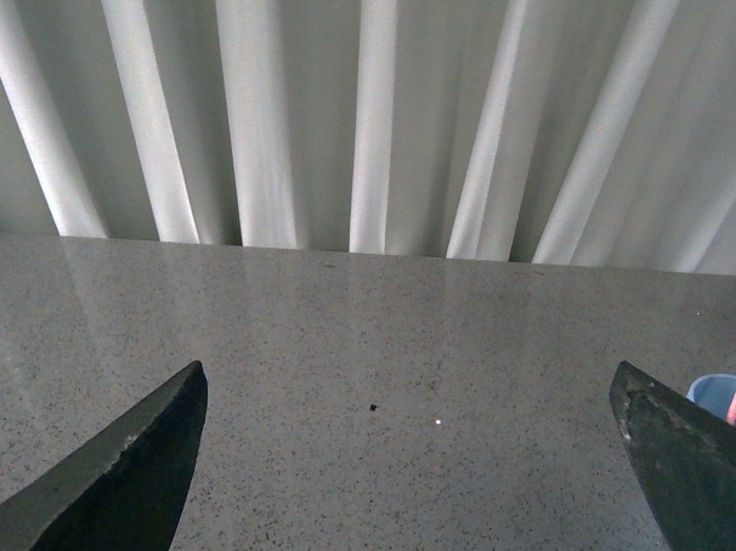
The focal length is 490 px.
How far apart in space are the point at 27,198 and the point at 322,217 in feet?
1.411

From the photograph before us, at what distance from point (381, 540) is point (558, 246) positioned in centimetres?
46.2

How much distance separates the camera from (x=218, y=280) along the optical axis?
0.608m

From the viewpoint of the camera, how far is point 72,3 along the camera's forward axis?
54.1 cm

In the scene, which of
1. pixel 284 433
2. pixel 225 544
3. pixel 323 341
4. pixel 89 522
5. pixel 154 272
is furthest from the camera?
pixel 154 272

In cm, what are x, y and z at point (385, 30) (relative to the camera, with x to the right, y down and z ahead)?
(1.8, -25.2, 49.8)

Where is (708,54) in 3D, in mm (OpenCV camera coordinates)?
(362, -236, 519)

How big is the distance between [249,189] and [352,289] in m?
0.191

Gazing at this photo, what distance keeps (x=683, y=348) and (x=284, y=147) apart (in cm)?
50.6

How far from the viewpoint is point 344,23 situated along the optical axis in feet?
1.765

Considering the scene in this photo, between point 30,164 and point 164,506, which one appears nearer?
point 164,506

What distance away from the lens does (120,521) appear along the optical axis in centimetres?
6.9

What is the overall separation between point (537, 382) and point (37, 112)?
657 millimetres

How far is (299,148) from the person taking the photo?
605 millimetres

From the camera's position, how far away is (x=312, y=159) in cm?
62.9

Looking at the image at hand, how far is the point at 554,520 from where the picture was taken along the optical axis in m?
0.353

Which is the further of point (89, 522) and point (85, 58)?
point (85, 58)

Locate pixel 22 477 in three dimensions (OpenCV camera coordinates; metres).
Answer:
(-0.266, 0.156, 0.364)

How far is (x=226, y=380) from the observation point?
1.502 ft

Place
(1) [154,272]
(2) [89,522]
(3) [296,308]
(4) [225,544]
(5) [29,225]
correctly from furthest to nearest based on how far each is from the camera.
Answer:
(5) [29,225] → (1) [154,272] → (3) [296,308] → (4) [225,544] → (2) [89,522]

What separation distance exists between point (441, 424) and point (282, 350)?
17.8 centimetres

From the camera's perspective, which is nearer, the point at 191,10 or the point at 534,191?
the point at 191,10

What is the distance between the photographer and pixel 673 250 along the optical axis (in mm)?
665
